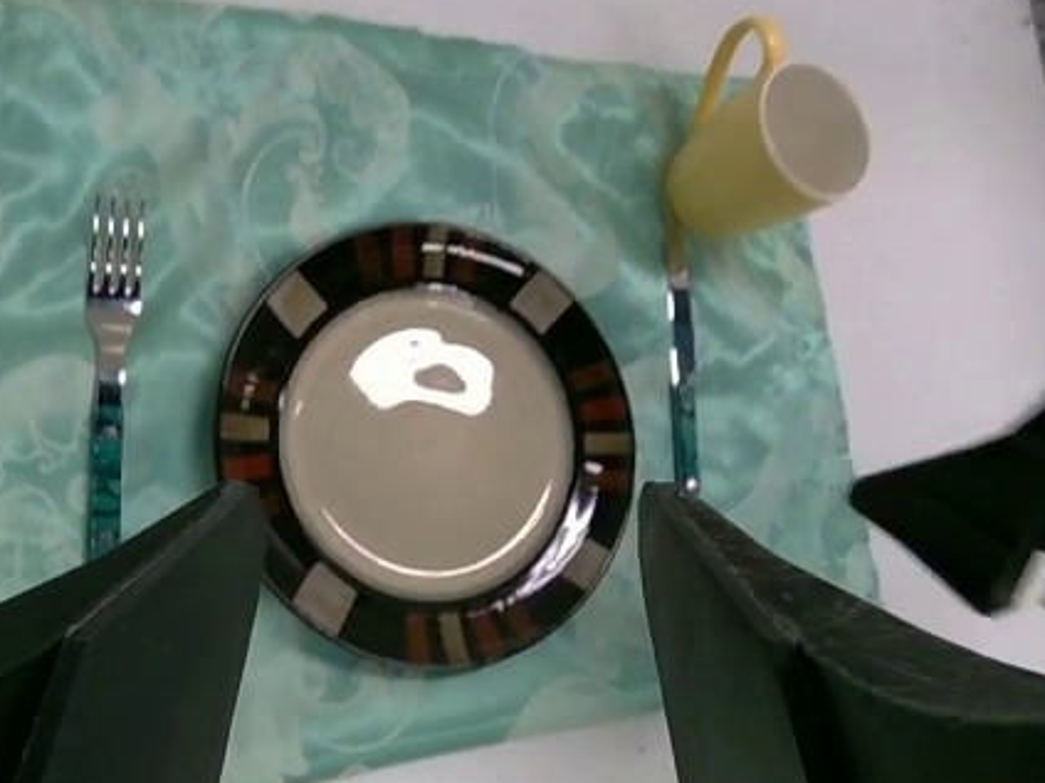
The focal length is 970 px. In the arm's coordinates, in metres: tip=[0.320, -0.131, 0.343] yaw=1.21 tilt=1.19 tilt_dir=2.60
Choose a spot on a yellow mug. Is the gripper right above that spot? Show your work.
Yellow mug: at (767, 154)
Where the gripper would land: (170, 601)
Error right in the image ≈ 0.271 m
Error up in the image ≈ 0.231 m
Image right, in the arm's axes = (cos(yaw), sin(yaw)) = (cos(1.21), sin(1.21)) = (0.353, 0.936)
Image up, in the arm's axes = (-sin(yaw), cos(yaw)) = (-0.936, 0.353)
Move = error right × image right + error up × image up = 0.271 × (0.353, 0.936) + 0.231 × (-0.936, 0.353) = (-0.121, 0.335) m
New position = tip + move = (0.320, -0.131) + (-0.121, 0.335) = (0.199, 0.204) m
Distance to move = √((-0.121)² + 0.335²) = 0.356 m
Lined up (within 0.02 m)? 0.356 ≥ 0.02, so no
